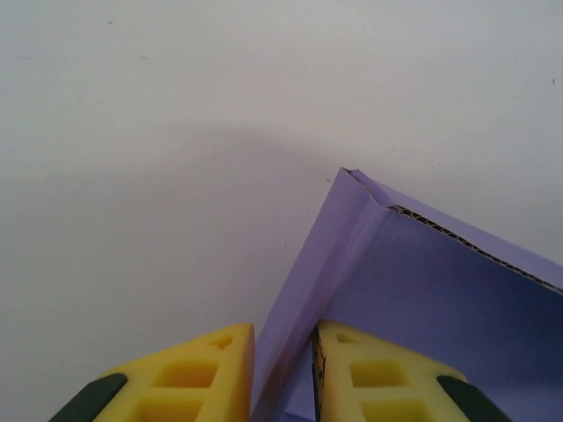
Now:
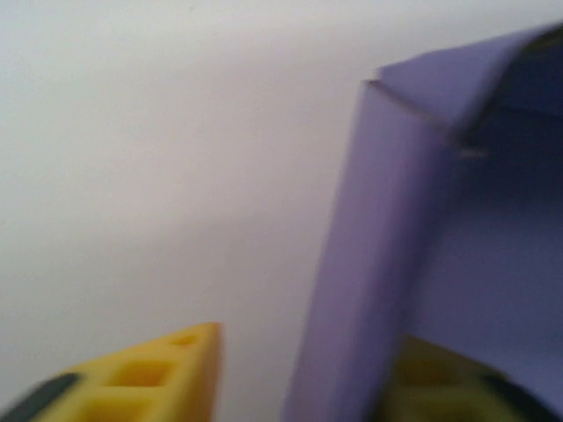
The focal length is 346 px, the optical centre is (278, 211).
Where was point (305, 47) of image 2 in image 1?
[241, 83]
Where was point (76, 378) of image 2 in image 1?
on the gripper
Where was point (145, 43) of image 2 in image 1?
[58, 68]
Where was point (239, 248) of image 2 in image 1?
[208, 301]
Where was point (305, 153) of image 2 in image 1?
[255, 198]
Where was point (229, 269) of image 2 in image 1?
[201, 323]
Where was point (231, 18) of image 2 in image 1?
[159, 43]
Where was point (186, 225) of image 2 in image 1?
[150, 285]
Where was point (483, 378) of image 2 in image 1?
on the gripper
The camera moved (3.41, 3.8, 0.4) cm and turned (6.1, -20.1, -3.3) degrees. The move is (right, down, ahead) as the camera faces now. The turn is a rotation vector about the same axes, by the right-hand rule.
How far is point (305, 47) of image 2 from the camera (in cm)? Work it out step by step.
Same point in image 1: (241, 83)
Lens distortion: small
With the camera's turn undone = (241, 83) rotated by (-6.1, 20.1, 3.3) degrees = (370, 122)
Shift in y = 122 − 47 = 75 px
Pixels from centre = 122 − 211 = -89 px
Depth = (focal length × move down − pixels from centre × move ahead) / shift = (346 × 3.8 − (-89) × 0.4) / 75 = (1314.8 − (-35.6)) / 75 = 1350.4 / 75 = 18.0 cm
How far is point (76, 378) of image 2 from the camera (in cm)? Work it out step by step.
Same point in image 1: it moves with the camera, so can't triangulate
Estimated depth ≈ 6.4 cm
